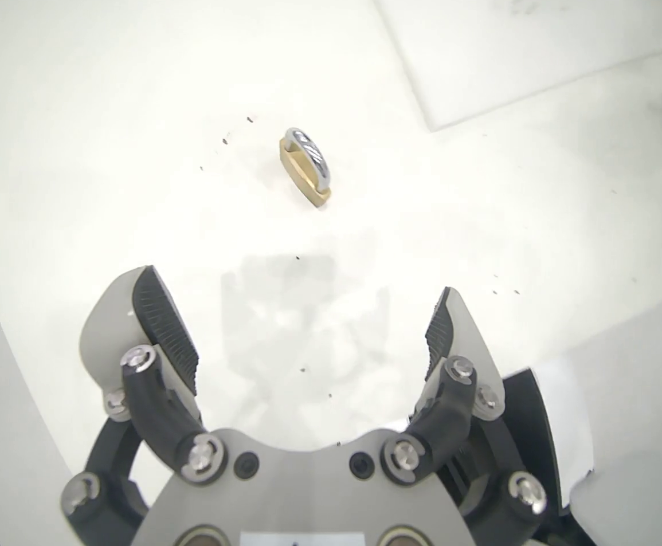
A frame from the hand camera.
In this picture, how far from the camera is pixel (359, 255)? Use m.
0.215 m

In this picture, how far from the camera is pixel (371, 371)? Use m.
0.226 m

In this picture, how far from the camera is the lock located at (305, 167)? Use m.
0.178 m

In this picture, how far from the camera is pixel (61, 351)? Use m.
0.188 m

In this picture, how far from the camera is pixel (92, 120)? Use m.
0.177 m

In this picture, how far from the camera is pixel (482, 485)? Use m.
0.070 m

